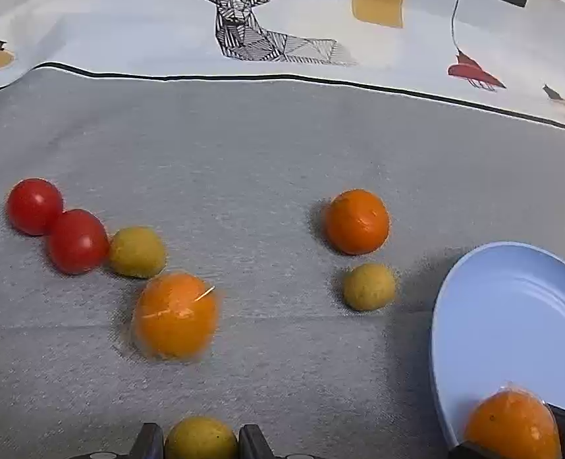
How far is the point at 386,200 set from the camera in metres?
0.34

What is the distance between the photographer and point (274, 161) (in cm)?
33.5

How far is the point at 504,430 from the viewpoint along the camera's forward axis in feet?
0.49

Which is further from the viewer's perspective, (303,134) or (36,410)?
(303,134)

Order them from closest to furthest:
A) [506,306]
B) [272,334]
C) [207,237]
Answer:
[272,334] → [207,237] → [506,306]

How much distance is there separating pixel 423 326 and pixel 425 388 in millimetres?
41

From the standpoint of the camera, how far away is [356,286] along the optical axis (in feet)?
0.90

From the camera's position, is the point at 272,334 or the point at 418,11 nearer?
the point at 272,334

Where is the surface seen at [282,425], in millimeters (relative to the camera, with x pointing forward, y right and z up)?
(222, 1, -93)

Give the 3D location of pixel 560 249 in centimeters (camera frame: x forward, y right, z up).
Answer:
(37.0, 23.8, -0.6)

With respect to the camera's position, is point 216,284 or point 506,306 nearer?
point 216,284

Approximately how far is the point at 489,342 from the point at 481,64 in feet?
1.22

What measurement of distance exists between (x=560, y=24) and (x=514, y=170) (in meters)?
0.31

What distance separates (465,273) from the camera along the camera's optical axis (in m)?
0.29

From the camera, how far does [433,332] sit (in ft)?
0.81

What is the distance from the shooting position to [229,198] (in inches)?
11.94

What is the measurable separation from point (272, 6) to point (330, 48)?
0.07 meters

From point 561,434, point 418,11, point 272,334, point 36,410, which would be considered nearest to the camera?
point 561,434

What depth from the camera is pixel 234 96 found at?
14.50 inches

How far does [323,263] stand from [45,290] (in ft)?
0.52

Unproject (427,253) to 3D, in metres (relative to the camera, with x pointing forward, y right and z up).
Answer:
(0.323, 0.099, -0.014)

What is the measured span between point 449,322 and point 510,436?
0.13 m

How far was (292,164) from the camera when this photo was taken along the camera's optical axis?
1.107 ft
